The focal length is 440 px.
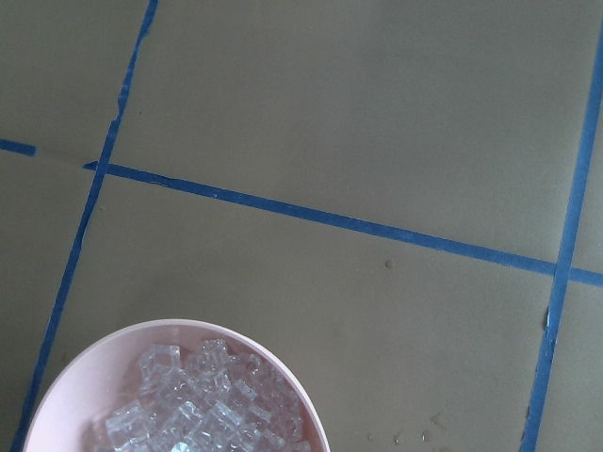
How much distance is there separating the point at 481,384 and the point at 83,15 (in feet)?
1.62

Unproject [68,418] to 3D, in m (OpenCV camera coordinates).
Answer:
(-0.163, 0.135, 0.303)

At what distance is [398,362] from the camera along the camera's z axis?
0.35m

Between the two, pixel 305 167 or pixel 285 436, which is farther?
pixel 305 167

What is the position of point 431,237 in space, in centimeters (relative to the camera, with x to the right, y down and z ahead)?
(10.6, 1.1, 35.7)

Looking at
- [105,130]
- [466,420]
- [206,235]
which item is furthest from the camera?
[105,130]

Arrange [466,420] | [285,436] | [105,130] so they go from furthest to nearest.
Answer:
[105,130] > [466,420] > [285,436]

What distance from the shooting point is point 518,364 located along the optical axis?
0.34 metres

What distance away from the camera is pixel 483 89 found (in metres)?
0.37

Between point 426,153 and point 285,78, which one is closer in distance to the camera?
point 426,153

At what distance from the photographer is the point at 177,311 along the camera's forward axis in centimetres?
37.7

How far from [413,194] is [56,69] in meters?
0.36

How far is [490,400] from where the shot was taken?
0.34 meters

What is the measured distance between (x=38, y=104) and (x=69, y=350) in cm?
23.7

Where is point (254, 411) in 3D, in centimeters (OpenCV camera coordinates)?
(-3.4, 13.5, 31.3)

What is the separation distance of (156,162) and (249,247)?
0.12 metres

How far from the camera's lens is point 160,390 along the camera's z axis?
0.33 metres

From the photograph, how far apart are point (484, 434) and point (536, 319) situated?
9.7cm

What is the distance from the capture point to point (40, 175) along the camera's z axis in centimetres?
41.1

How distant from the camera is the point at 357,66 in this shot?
15.14 inches

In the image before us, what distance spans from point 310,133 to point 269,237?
98mm

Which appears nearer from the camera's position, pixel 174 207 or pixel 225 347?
pixel 225 347

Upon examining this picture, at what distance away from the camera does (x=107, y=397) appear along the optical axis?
13.00 inches
